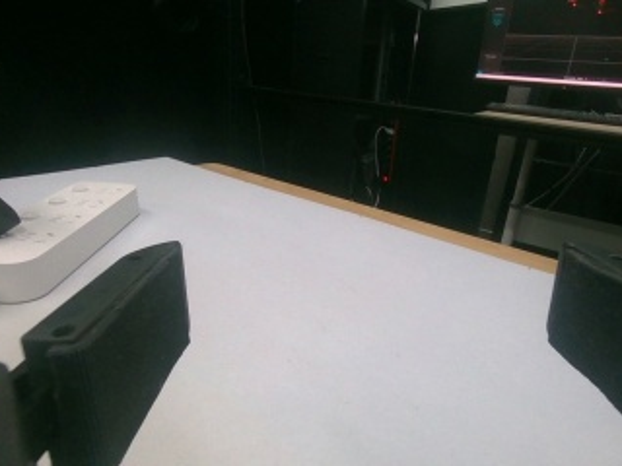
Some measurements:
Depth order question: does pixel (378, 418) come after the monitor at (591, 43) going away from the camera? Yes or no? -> No
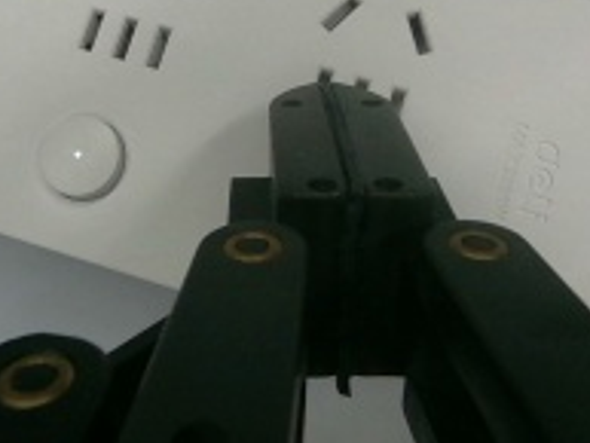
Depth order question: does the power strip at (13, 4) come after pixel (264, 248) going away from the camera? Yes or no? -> Yes
